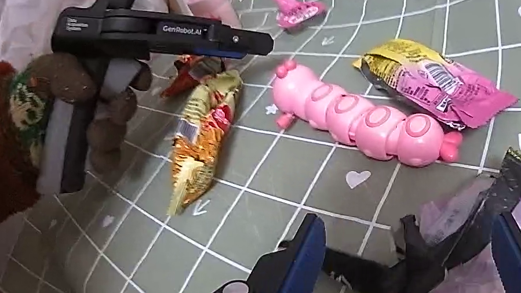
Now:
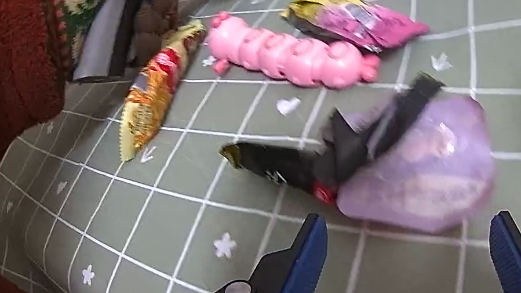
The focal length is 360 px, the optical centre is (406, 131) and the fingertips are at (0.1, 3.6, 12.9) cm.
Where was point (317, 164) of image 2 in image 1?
[386, 277]
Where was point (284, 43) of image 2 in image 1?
[356, 108]
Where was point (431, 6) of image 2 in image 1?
[518, 70]
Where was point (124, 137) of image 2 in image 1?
[179, 191]
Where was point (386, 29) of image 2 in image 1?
[469, 98]
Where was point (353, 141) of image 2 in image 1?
[426, 253]
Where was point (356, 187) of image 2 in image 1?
out of view
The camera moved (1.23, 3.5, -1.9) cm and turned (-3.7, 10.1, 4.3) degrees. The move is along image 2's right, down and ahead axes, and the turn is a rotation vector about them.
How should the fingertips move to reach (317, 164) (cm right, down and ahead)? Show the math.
Same point in image 1: (386, 277)
Lens distortion: small
Corrected for the turn = (386, 277) rotated by (3.7, -10.1, -4.3) degrees = (333, 257)
Parallax in y = 257 − 164 = 93 px
Pixels from centre = 257 − 131 = 126 px
Depth = (focal length × move down − pixels from centre × move ahead) / parallax = (360 × 3.5 − 126 × (-1.9)) / 93 = (1260 − (-239.4)) / 93 = 1499.4 / 93 = 16.1 cm
Right of the camera = (x − centre x) × depth / focal length = (317 − 406) × 16.1 / 360 = -4.0 cm
Down from the camera = (y − centre y) × depth / focal length = (164 − 131) × 16.1 / 360 = 1.5 cm
From the fingertips = (right, down, depth) − fingertips = (-4.0, 1.5, 16.1) − (0.1, 3.6, 12.9) = (-4.1, -2.1, 3.2) cm
Between the fingers? no
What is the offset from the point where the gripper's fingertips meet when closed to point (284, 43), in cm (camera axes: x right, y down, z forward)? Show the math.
Same point in image 1: (356, 108)
Lens distortion: too large to triangulate
Depth ≈ 22.8 cm
Right of the camera ≈ -8.3 cm
Down from the camera ≈ -5.9 cm
From the fingertips = (right, down, depth) − fingertips = (-8.3, -5.9, 22.8) − (0.1, 3.6, 12.9) = (-8.4, -9.5, 9.9) cm
Between the fingers? no
